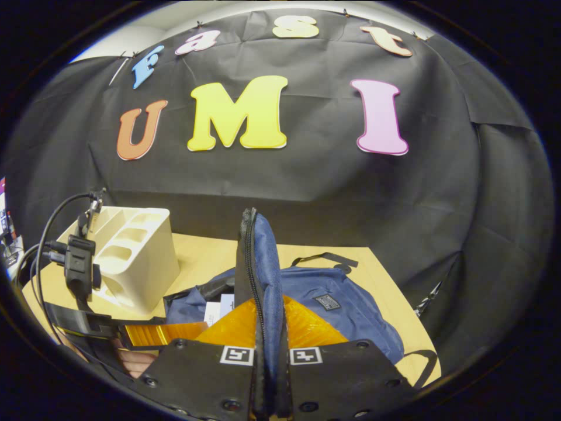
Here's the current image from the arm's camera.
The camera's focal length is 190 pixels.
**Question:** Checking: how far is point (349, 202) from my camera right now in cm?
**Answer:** 55.6

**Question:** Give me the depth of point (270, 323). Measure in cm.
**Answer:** 9.3

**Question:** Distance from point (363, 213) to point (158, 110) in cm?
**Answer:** 88.8

